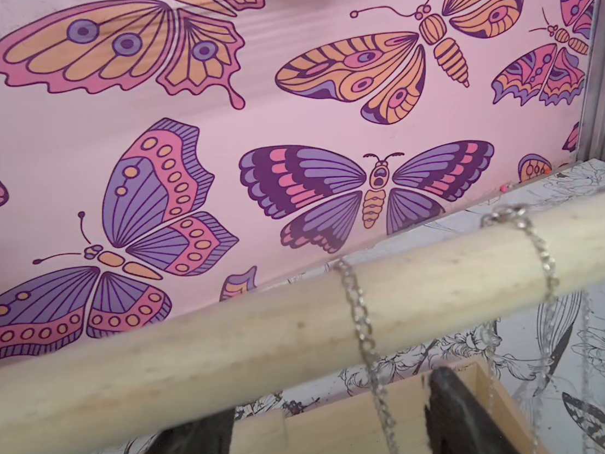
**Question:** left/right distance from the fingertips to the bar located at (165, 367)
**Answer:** Something like 3.0 cm to the left.

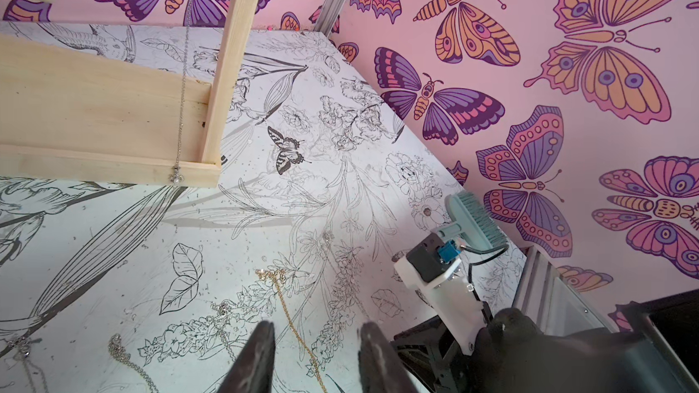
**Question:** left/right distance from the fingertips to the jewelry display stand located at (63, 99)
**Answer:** Something like 29.7 cm to the left.

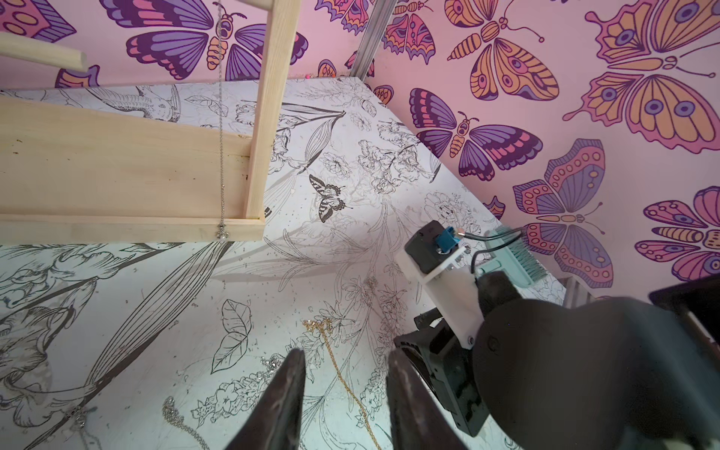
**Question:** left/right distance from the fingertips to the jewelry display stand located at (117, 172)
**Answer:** Something like 27.5 cm to the left.

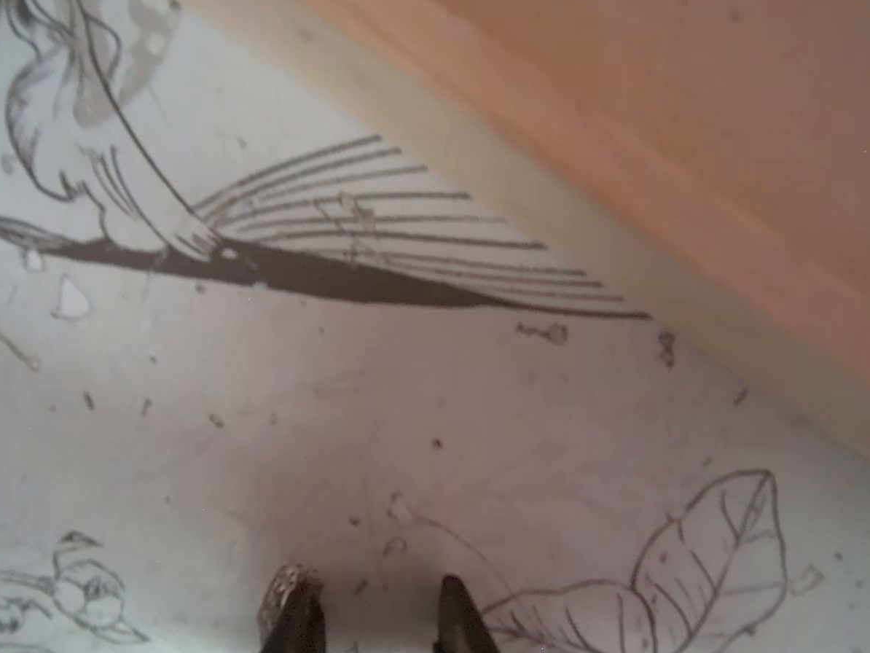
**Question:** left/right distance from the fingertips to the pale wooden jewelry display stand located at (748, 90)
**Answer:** Something like 6.4 cm to the right.

